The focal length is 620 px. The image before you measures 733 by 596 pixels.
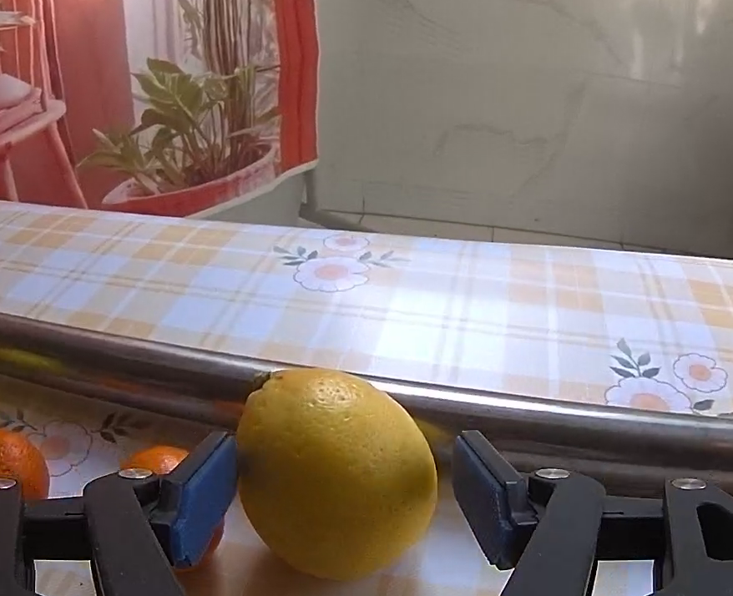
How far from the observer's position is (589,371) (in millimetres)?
256

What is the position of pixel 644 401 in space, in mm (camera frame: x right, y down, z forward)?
(115, 43, 239)

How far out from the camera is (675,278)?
0.322 meters

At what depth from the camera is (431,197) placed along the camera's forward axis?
1.352m

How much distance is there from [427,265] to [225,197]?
78.6 cm

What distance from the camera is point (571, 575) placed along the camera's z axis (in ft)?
0.217

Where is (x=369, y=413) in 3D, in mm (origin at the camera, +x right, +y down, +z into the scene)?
(1, 27, 146)

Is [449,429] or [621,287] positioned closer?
[449,429]

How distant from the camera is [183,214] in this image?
0.998 metres

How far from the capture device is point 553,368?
25.9 centimetres

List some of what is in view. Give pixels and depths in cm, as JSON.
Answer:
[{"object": "lemon", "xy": [337, 472], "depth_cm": 13.8}, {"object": "steel pole", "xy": [458, 401], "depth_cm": 20.3}]

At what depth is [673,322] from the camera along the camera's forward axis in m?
0.286

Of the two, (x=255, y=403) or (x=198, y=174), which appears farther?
(x=198, y=174)

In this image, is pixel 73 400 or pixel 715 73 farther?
pixel 715 73

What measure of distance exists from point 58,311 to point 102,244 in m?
0.072

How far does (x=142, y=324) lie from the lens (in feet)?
0.944

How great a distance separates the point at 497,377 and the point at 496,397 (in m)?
0.051

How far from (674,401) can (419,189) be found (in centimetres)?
114.8
